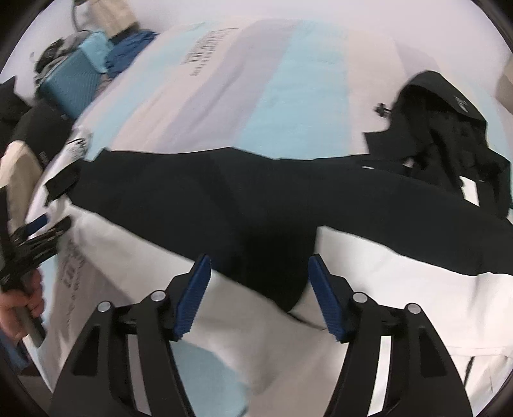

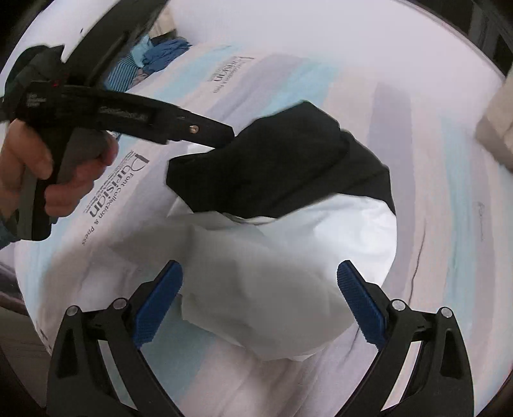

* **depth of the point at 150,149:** 42 cm
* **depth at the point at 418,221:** 32 cm
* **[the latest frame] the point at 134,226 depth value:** 32 cm
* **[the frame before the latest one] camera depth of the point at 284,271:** 17 cm
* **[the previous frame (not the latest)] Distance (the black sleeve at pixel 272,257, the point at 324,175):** 9 cm
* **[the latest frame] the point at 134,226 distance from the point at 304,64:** 77 cm
